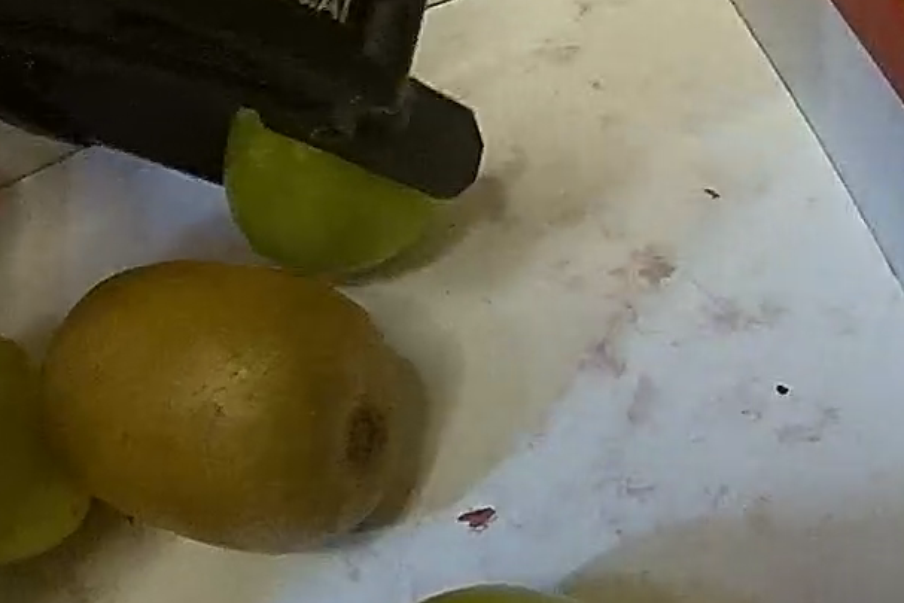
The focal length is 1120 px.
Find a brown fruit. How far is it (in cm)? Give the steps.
Position in the image: (222, 402)
Endpoints: (201, 540), (247, 265)
Size in pixels = √((247 - 201)² + (540 - 265)²) = 279 px
Physical size ≈ 4.8 cm
Depth = focal length · physical size / size in pixels = 1120 · 4.8 / 279 = 19.3 cm
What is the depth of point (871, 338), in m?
0.207
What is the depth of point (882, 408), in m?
0.200
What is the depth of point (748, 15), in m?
0.251
